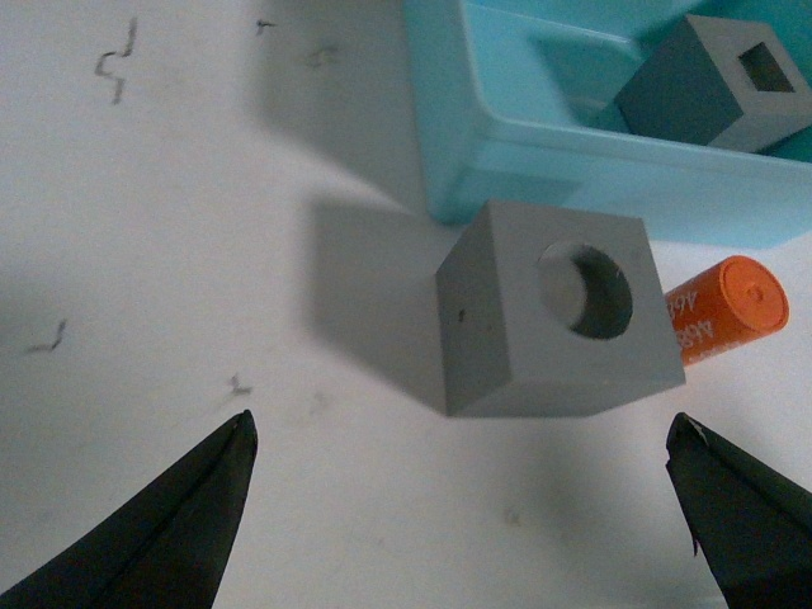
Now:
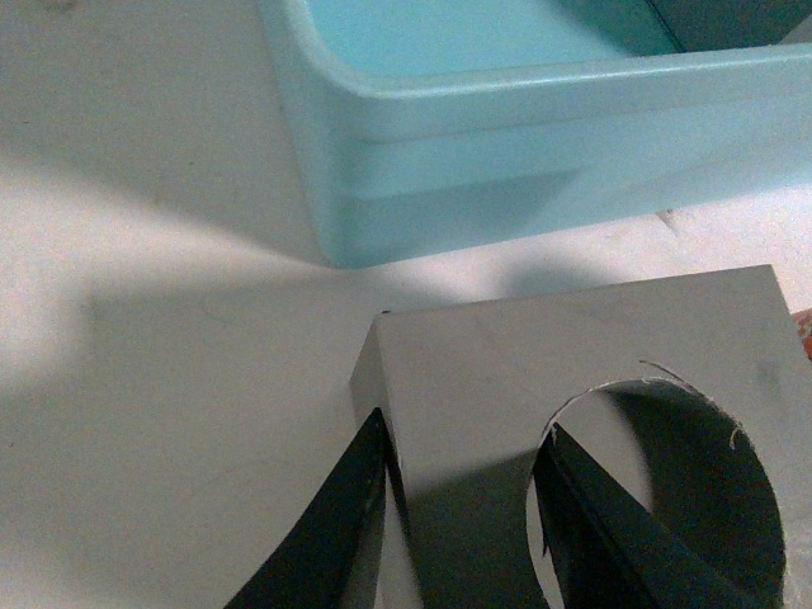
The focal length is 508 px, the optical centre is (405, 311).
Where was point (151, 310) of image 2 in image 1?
[341, 216]
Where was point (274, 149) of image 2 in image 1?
[411, 155]
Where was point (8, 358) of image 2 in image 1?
[271, 220]
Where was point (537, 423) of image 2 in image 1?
[538, 252]
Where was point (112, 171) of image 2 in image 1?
[329, 147]
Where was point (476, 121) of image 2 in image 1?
[533, 139]
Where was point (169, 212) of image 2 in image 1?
[355, 173]
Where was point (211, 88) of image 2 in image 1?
[383, 118]
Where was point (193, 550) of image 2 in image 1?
[348, 329]
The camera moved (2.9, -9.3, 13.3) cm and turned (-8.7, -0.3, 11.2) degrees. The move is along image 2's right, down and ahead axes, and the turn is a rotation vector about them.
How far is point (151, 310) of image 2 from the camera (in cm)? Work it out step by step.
Same point in image 1: (341, 216)
Lens distortion: small
Corrected for the turn = (341, 216) rotated by (8.7, 0.3, -11.2) degrees = (316, 149)
Shift in x = 316 - 151 = 165 px
Pixels from centre = 316 - 405 = -89 px
Depth = (focal length × move right - pixels from centre × move ahead) / shift = (508 × 2.9 - (-89) × 13.3) / 165 = (1473.2 - (-1183.7)) / 165 = 2656.9 / 165 = 16.1 cm
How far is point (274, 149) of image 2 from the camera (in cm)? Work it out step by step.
Same point in image 1: (411, 155)
Lens distortion: small
Corrected for the turn = (411, 155) rotated by (8.7, 0.3, -11.2) degrees = (374, 68)
Shift in x = 374 - 274 = 100 px
Pixels from centre = 374 - 405 = -31 px
Depth = (focal length × move right - pixels from centre × move ahead) / shift = (508 × 2.9 - (-31) × 13.3) / 100 = (1473.2 - (-412.3)) / 100 = 1885.5 / 100 = 18.9 cm
